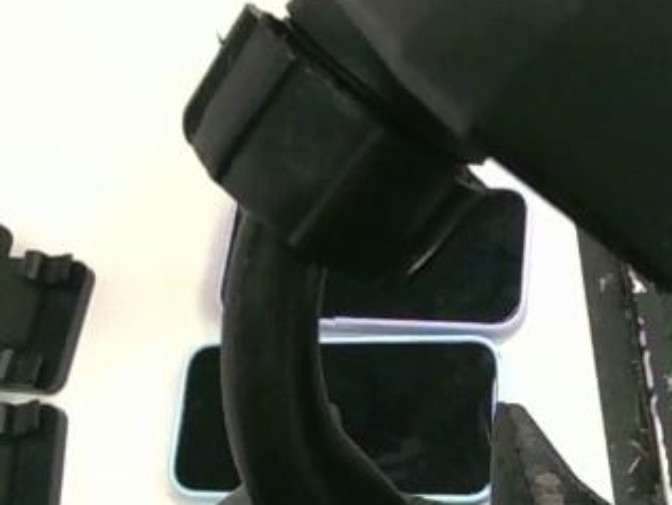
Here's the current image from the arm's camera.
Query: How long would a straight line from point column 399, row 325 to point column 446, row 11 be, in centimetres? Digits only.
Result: 35.4
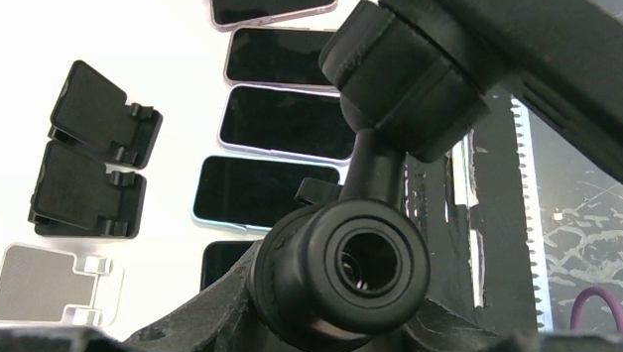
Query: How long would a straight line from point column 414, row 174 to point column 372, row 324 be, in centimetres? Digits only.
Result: 37.2
